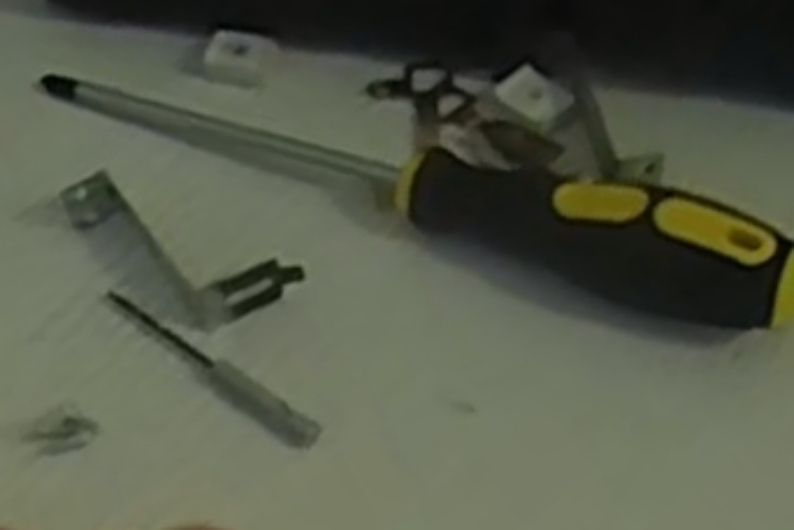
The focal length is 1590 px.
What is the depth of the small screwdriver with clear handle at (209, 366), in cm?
39.8
